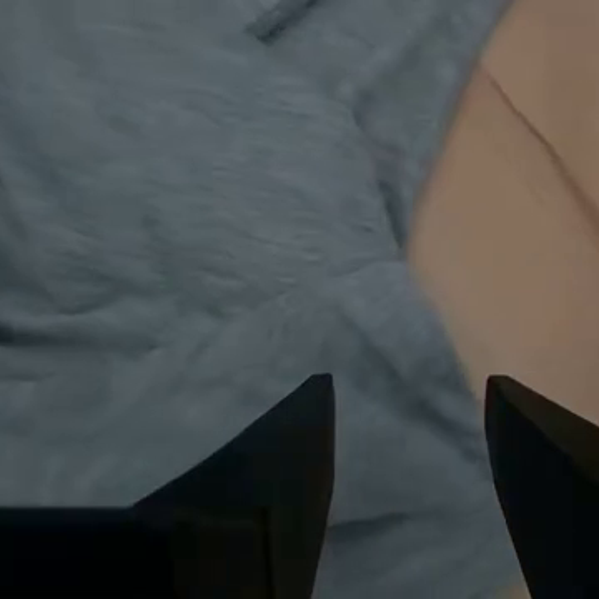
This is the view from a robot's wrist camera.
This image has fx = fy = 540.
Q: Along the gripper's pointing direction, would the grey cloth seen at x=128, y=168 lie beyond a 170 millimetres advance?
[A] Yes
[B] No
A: [B] No
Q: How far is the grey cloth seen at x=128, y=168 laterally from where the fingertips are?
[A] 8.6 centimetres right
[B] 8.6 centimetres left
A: [B] 8.6 centimetres left
